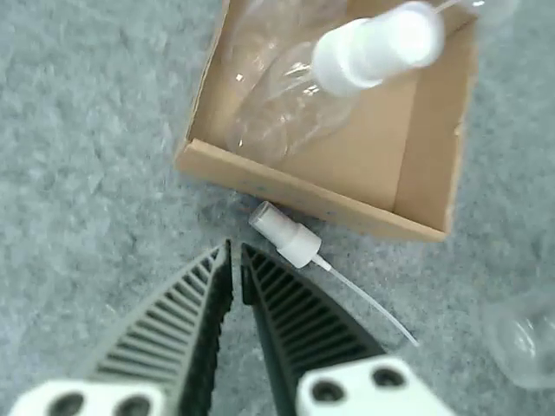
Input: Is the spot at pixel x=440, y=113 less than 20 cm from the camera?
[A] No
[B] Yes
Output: [A] No
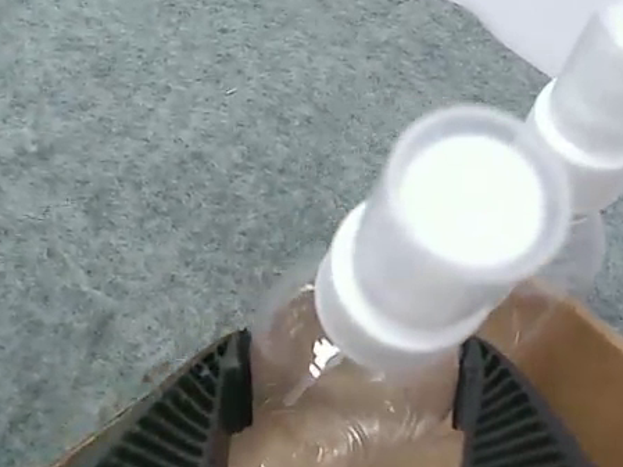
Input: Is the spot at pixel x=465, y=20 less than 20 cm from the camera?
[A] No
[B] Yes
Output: [A] No
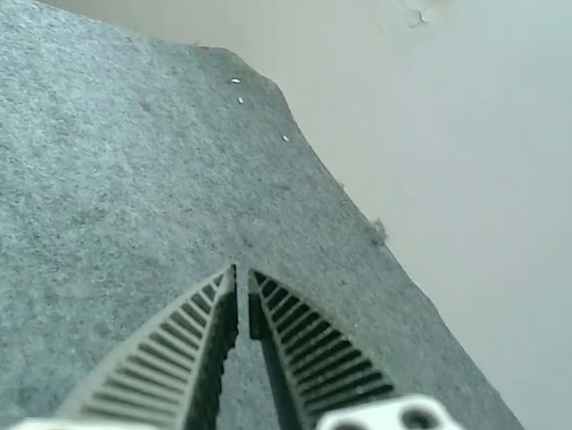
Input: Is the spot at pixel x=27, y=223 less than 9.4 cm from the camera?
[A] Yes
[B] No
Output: [B] No
